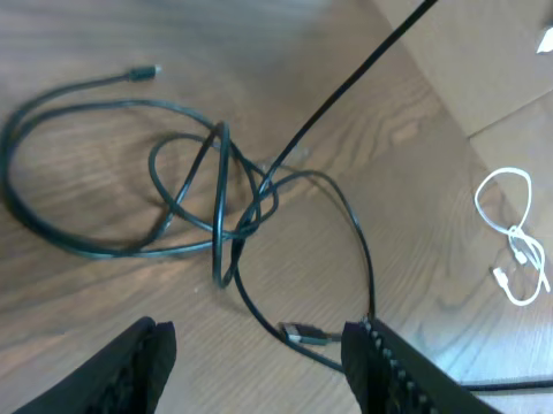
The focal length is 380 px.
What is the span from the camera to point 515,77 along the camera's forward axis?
2.173 feet

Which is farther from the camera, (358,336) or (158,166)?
(158,166)

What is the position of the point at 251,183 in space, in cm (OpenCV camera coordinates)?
(-2.3, -2.2, 34.6)

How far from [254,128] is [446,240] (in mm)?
318

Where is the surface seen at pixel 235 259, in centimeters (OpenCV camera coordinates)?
(-3.3, 4.2, 30.0)

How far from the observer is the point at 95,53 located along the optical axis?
0.985 feet

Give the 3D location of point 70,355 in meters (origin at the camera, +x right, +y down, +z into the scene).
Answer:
(-0.117, 0.084, 0.205)

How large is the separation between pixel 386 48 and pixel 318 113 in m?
0.29

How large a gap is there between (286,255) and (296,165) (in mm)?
108

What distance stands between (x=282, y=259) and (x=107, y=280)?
0.15 metres

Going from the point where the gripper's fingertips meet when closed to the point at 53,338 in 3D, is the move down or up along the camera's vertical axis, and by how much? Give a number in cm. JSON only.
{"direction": "down", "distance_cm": 4.0}

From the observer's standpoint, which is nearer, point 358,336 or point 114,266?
point 358,336

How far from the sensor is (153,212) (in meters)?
0.27

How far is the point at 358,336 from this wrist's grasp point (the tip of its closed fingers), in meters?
0.03

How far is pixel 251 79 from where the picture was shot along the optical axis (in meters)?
0.41

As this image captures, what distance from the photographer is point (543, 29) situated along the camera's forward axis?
617 mm

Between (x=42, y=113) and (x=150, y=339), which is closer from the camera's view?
(x=150, y=339)

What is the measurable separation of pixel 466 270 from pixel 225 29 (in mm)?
441

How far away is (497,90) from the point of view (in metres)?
0.69

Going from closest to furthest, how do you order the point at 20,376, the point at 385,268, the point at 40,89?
the point at 20,376, the point at 40,89, the point at 385,268

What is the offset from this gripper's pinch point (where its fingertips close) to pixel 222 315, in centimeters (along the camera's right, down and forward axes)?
(-3.5, 4.6, 17.8)

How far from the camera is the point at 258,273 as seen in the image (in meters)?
0.31

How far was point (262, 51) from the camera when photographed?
44.6 centimetres

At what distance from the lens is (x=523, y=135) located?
0.69 m

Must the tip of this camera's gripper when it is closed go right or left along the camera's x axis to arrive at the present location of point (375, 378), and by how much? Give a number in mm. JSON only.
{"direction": "right", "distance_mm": 27}

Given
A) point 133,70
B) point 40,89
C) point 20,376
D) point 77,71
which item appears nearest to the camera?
point 20,376

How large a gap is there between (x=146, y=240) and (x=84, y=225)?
4.2 cm
